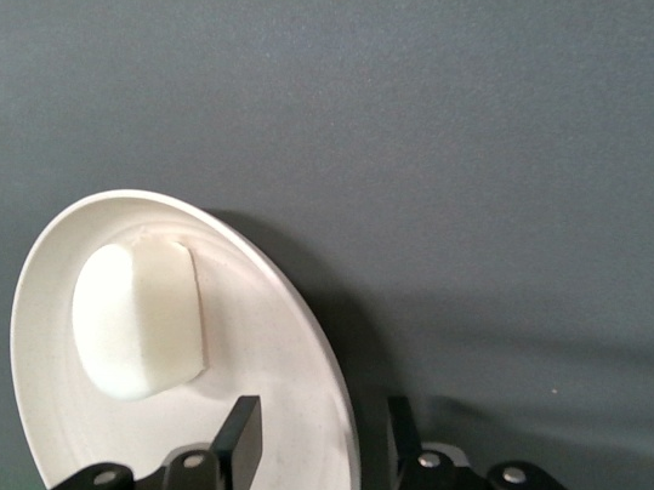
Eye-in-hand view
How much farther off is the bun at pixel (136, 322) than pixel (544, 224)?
3.0 centimeters

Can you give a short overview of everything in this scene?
A pale plate holding a single smooth, rounded white item sits at the lower left on a plain dark grey surface. Two black gripper fingers with metal screws reach in from the bottom edge, one overlapping the plate and the other to its right. The rest of the surface is mostly empty, with soft shadows to the right of the plate.

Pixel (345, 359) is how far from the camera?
18.1 centimeters

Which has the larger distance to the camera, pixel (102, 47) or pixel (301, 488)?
pixel (102, 47)

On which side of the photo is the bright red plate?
The left, but it's white, not red.

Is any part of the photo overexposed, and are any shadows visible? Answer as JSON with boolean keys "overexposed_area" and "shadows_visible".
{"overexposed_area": true, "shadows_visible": true}

